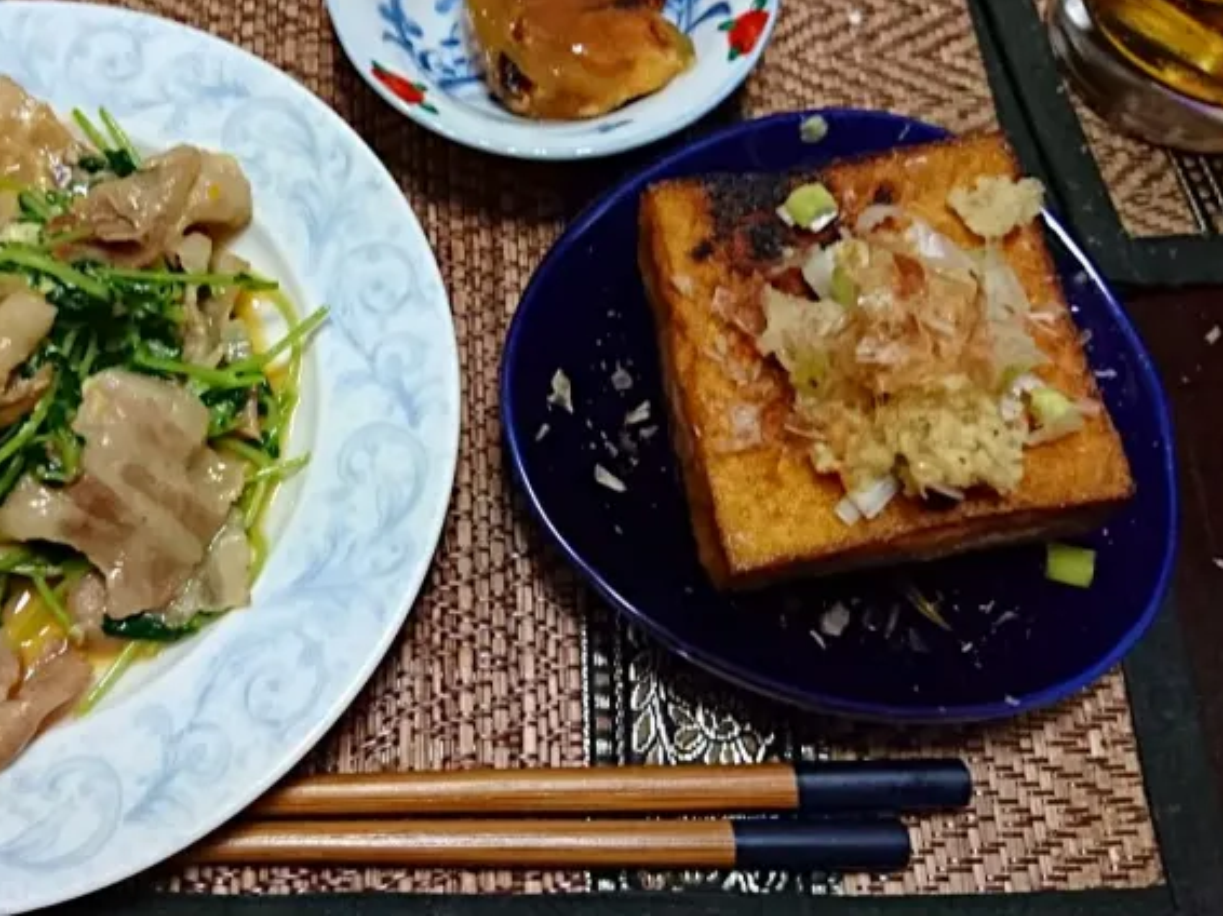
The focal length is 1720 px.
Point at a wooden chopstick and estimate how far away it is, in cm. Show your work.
Pixel: (569, 845)
Edges: (199, 845), (906, 845)
Size in the image = 906 - 199 = 707 px
Real size ≈ 15.9 cm
Distance = focal length * real size / size in the image = 1720 * 15.9 / 707 = 38.7 cm
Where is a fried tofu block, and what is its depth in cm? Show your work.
Pixel: (735, 381)
Edges: (640, 234), (1072, 532)
Size in the image = sqrt((1072 - 640)^2 + (532 - 234)^2) = 525 px
Real size ≈ 12.3 cm
Distance = focal length * real size / size in the image = 1720 * 12.3 / 525 = 40.3 cm
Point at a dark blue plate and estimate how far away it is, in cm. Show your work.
Pixel: (852, 616)
Edges: (508, 331), (1124, 649)
Size in the image = sqrt((1124 - 508)^2 + (649 - 331)^2) = 693 px
Real size ≈ 16.3 cm
Distance = focal length * real size / size in the image = 1720 * 16.3 / 693 = 40.5 cm
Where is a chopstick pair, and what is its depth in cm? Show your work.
Pixel: (597, 843)
Edges: (195, 856), (966, 804)
Size in the image = sqrt((966 - 195)^2 + (856 - 804)^2) = 773 px
Real size ≈ 17.5 cm
Distance = focal length * real size / size in the image = 1720 * 17.5 / 773 = 38.9 cm
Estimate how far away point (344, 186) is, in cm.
45.2
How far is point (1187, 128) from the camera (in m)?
0.480
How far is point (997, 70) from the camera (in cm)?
50.4
